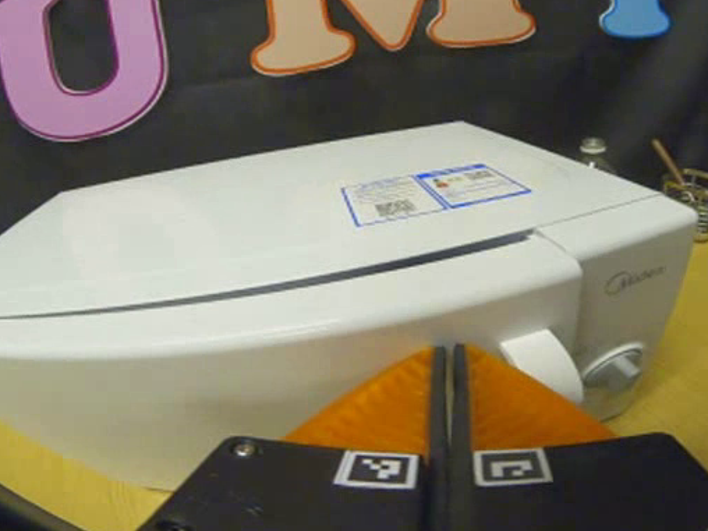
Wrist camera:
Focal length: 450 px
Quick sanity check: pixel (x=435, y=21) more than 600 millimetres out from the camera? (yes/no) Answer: no
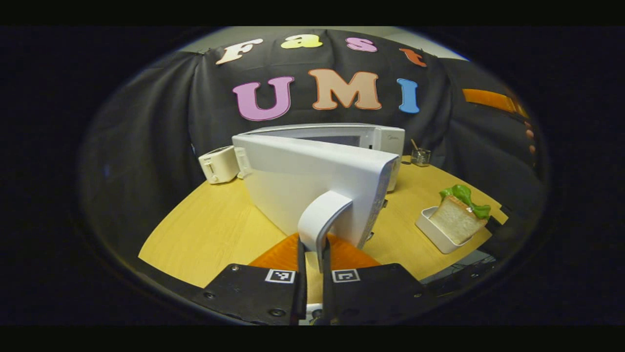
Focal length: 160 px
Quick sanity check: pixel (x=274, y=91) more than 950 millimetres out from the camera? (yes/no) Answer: no
